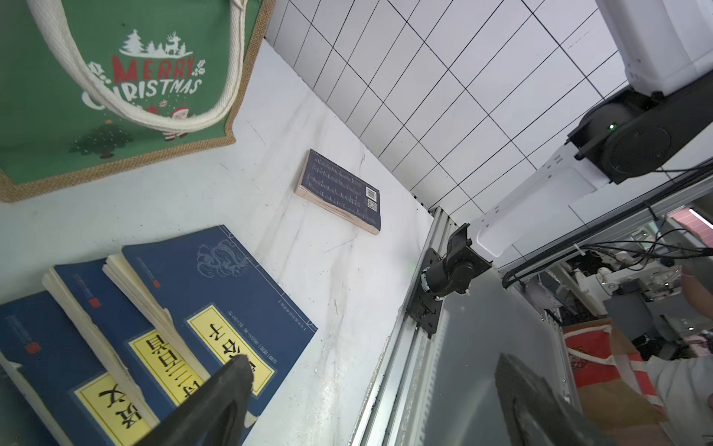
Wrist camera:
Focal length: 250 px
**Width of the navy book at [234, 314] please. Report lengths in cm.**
11.5cm.

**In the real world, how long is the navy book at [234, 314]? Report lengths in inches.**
7.1in.

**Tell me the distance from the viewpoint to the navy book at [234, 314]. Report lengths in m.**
0.265m.

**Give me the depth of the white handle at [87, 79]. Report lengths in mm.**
171mm.

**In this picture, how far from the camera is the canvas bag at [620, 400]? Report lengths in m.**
0.693m.

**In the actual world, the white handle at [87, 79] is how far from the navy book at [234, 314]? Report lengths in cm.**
21.1cm.

